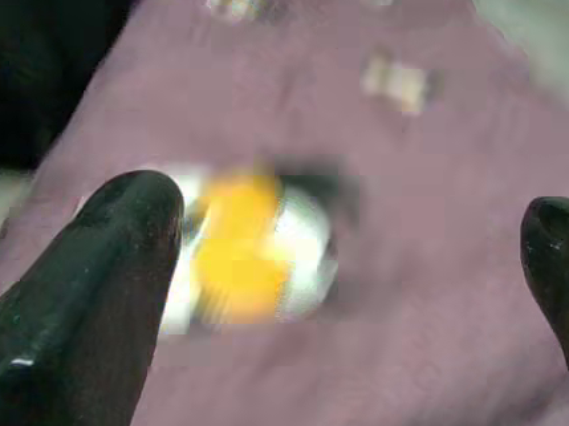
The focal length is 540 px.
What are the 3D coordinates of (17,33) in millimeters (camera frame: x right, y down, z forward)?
(-493, -333, 1016)

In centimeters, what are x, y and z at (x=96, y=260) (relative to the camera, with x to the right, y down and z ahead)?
(-2.4, 0.6, 7.1)

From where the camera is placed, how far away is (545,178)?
0.560 meters

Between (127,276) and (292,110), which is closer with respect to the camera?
(127,276)

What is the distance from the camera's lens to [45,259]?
0.072m

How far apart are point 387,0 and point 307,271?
807mm

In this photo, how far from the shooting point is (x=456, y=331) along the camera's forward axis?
29.7cm

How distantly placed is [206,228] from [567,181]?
39.3cm

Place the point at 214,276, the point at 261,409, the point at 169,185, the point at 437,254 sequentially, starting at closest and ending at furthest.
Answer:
the point at 169,185 → the point at 261,409 → the point at 214,276 → the point at 437,254

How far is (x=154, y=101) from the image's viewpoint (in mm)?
561

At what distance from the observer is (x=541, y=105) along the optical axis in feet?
2.413

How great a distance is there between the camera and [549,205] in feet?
0.303

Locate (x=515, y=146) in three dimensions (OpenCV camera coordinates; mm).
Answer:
(269, -77, 611)

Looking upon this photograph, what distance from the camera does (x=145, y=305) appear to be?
86 millimetres

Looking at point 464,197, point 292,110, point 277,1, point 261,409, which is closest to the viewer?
point 261,409

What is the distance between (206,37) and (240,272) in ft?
1.514

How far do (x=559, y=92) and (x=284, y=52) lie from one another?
48.6 centimetres

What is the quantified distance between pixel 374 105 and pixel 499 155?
6.09 inches

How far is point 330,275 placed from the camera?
386 mm

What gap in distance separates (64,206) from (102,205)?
371 mm

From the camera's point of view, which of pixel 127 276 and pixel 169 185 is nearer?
pixel 127 276

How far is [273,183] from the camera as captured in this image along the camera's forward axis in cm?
46.7
